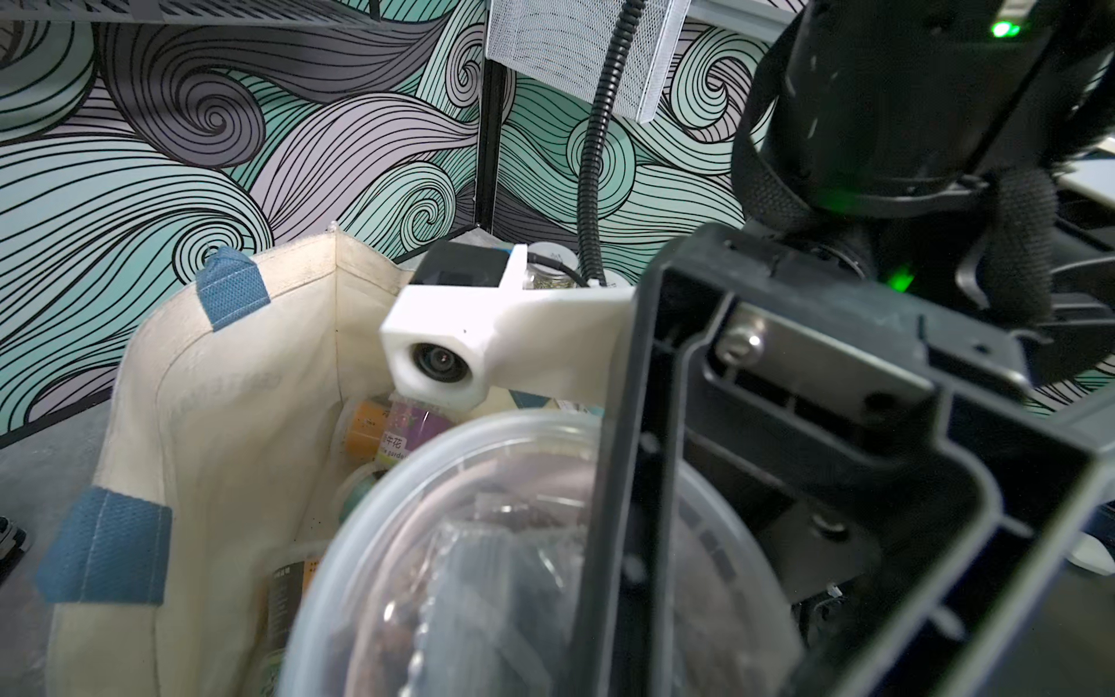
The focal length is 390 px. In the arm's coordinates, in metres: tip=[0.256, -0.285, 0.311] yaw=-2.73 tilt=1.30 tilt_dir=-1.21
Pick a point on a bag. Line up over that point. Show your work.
Bag: at (172, 582)
Spot straight below the gripper: (551, 575)
Error right in the picture ≈ -0.143 m
Error up in the picture ≈ 0.024 m
Picture right, in the arm's axes = (cos(yaw), sin(yaw)) = (cos(-2.73), sin(-2.73)) = (-0.916, -0.400)
Picture up, in the arm's axes = (-sin(yaw), cos(yaw)) = (0.400, -0.916)
Move = error right × picture right + error up × picture up = -0.143 × (-0.916, -0.400) + 0.024 × (0.400, -0.916) = (0.141, 0.035) m
Target = tip + move = (0.256, -0.285) + (0.141, 0.035) = (0.397, -0.250) m
Length of the move = √(0.141² + 0.035²) = 0.145 m
Lined up already (within 0.02 m)? 0.145 ≥ 0.02, so no
